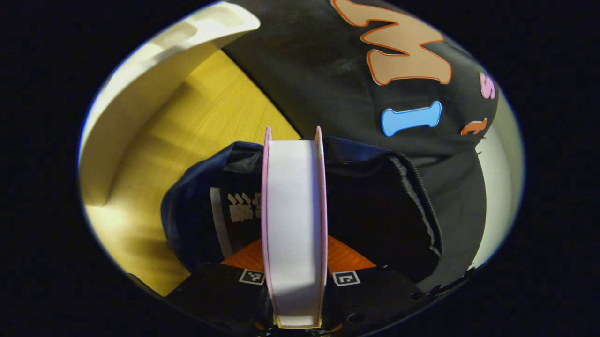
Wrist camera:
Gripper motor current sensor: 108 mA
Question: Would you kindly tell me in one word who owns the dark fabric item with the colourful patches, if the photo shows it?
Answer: Unknown

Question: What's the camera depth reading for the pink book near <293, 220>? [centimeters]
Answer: Approx. 7.5 cm.

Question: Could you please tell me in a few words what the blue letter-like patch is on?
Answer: On the dark fabric.

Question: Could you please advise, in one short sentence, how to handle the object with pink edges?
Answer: Grip it gently by its two sides so that its edges don't bend.

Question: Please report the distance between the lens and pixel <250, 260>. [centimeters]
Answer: Approx. 7.9 cm.

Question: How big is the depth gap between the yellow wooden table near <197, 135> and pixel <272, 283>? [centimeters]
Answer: Approx. 13.7 cm.

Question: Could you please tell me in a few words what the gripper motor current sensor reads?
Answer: It reads 108 mA.

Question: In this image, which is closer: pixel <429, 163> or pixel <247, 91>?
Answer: Pixel <247, 91>.

